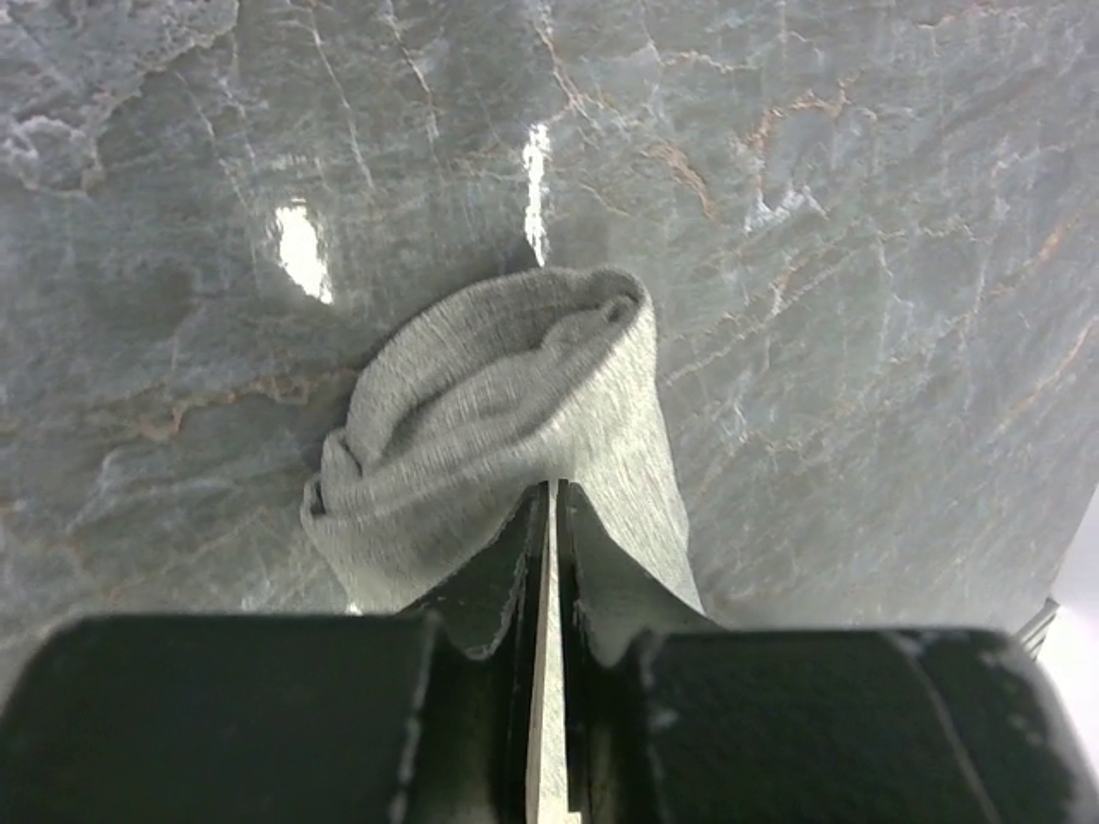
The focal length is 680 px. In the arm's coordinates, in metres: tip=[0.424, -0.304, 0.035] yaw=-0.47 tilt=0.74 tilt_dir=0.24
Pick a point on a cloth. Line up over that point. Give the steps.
Cloth: pixel (521, 385)
Going straight down, the gripper lands at: (501, 460)
Offset right in the picture ≈ -0.004 m
Offset up in the picture ≈ 0.026 m
Picture right, in the arm's axes = (cos(yaw), sin(yaw)) = (cos(-0.47), sin(-0.47)) = (0.892, -0.453)
Picture up, in the arm's axes = (-sin(yaw), cos(yaw)) = (0.453, 0.892)
Move = offset right × picture right + offset up × picture up = -0.004 × (0.892, -0.453) + 0.026 × (0.453, 0.892) = (0.008, 0.025) m
Target = tip + move = (0.424, -0.304) + (0.008, 0.025) = (0.432, -0.279) m
Distance to move = √(0.008² + 0.025²) = 0.026 m
Lined up before moving (within 0.02 m)? 0.026 ≥ 0.02, so no
